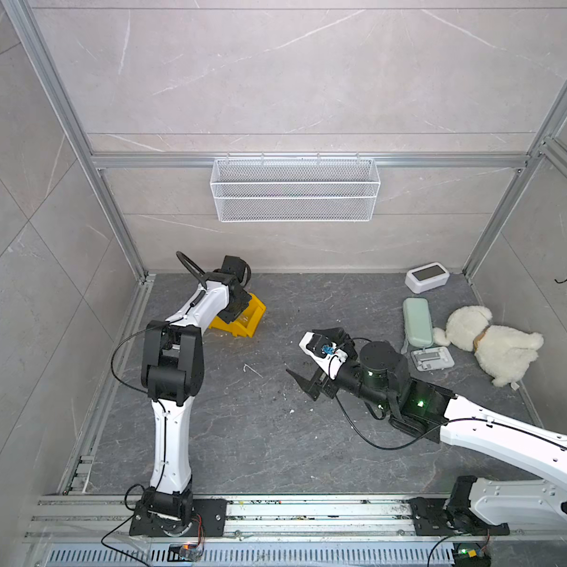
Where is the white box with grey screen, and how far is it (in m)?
(425, 277), 1.162 m
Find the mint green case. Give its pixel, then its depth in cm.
(418, 320), 106.2 cm
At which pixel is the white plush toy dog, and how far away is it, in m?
(505, 353), 0.919 m
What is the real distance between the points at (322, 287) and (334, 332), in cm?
54.8
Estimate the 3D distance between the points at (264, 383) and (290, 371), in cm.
31.3
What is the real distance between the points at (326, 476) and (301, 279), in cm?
64.0
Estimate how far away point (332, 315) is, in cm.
111.4
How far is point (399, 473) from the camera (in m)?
0.814
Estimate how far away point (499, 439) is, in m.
0.472
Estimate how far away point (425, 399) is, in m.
0.540
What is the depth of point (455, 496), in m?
0.676
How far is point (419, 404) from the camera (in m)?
0.537
